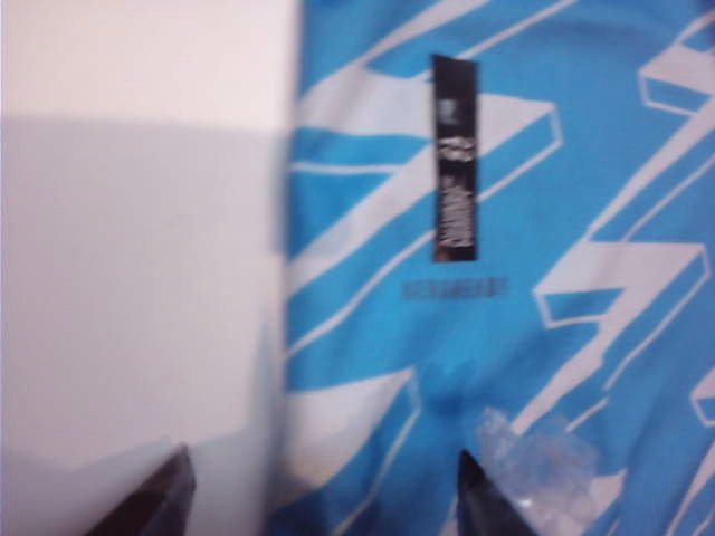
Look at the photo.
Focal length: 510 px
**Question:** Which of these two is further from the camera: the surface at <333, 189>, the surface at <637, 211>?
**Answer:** The surface at <637, 211> is the farther one.

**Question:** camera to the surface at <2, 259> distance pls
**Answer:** I'd say 0.088 m.

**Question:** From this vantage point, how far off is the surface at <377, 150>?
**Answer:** 0.117 m or so.

